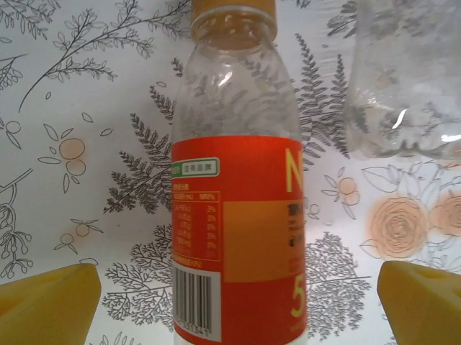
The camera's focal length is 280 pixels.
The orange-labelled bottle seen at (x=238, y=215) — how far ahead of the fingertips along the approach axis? 1.3 cm
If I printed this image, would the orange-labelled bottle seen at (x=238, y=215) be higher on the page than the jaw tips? yes
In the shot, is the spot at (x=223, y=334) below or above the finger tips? below
